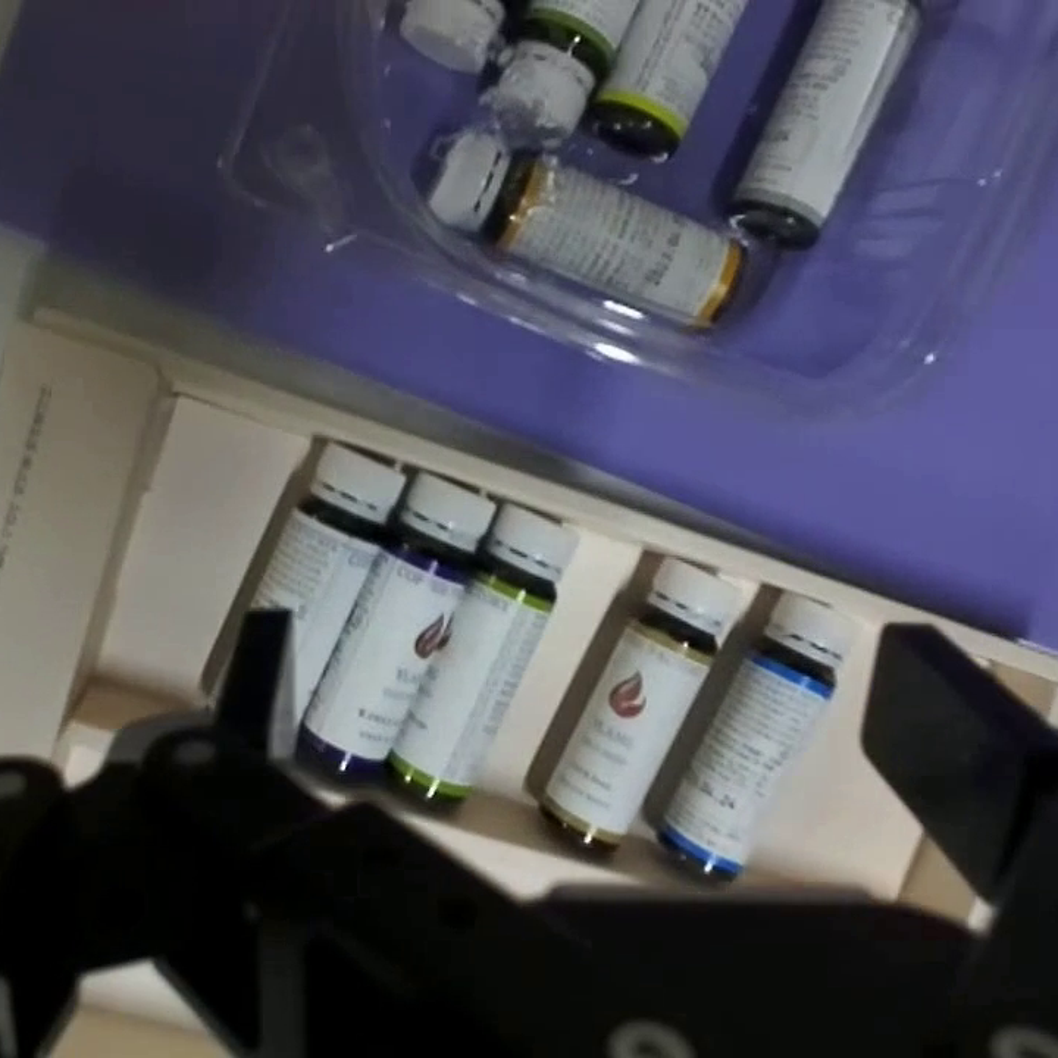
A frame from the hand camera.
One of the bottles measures 23 mm across.
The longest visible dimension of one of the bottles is 79 mm.
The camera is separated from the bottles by 281 mm.
